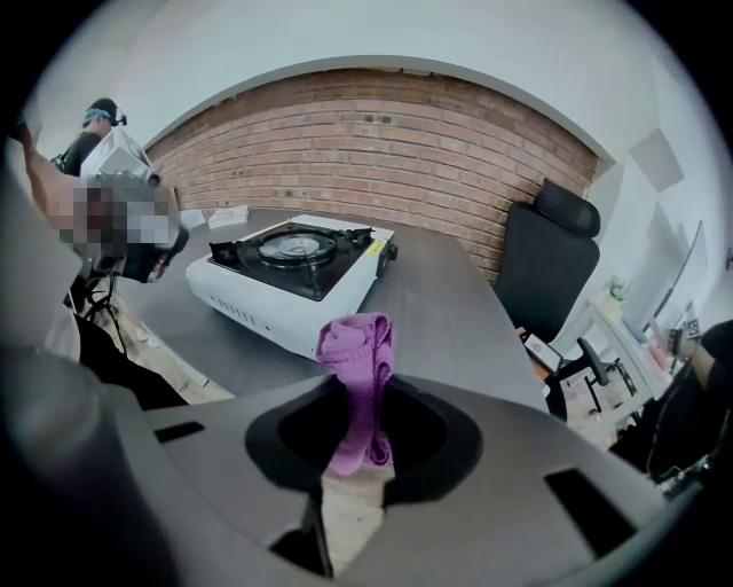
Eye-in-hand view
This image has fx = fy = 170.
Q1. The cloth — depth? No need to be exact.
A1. about 89 mm

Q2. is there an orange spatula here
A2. no

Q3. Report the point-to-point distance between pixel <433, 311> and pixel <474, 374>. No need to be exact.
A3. about 131 mm

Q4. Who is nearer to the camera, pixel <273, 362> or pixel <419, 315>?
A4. pixel <273, 362>

